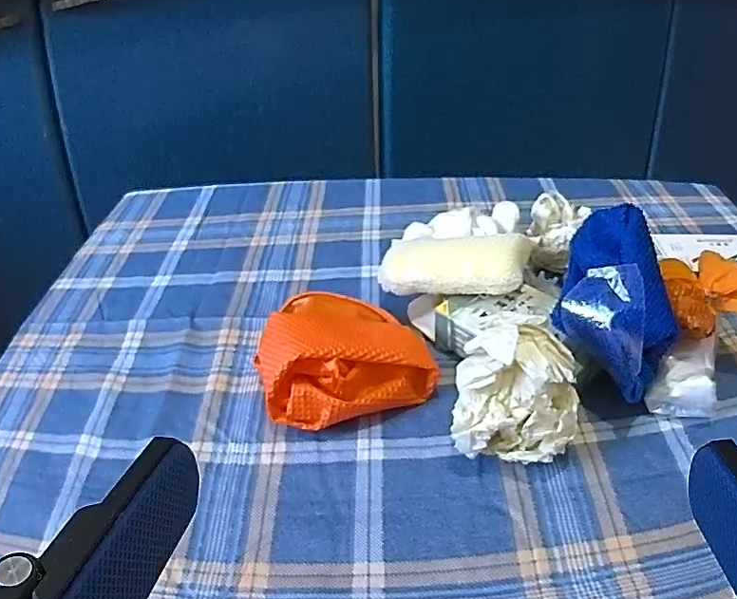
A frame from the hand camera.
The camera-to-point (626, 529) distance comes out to 222 mm.
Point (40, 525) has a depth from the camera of 242 mm.
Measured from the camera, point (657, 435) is 261 mm away.
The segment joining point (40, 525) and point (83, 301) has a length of 190 mm.
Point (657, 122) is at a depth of 828 mm.
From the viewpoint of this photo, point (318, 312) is 315 mm away.
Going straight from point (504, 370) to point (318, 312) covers 115 mm.
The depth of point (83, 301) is 392 mm.
